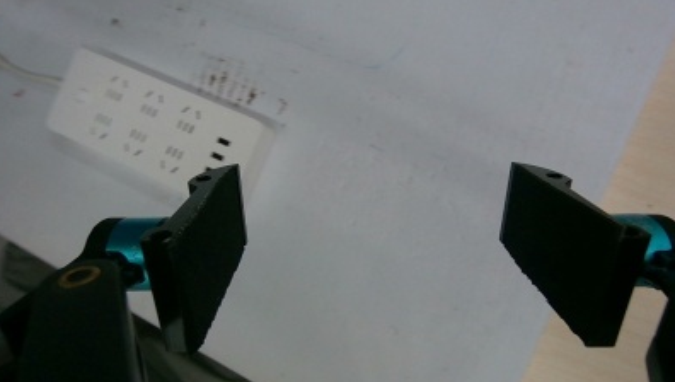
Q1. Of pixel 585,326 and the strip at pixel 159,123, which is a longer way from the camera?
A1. The strip at pixel 159,123.

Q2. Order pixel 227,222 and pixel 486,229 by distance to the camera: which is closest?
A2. Pixel 227,222.

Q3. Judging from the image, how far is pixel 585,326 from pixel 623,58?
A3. Roughly 30.9 cm.

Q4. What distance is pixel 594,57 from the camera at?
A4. Roughly 29.8 cm.

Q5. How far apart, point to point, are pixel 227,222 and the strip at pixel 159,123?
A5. Roughly 28.3 cm.

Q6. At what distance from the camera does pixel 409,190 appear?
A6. Roughly 31.9 cm.

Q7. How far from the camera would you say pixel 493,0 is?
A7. Roughly 31.6 cm.

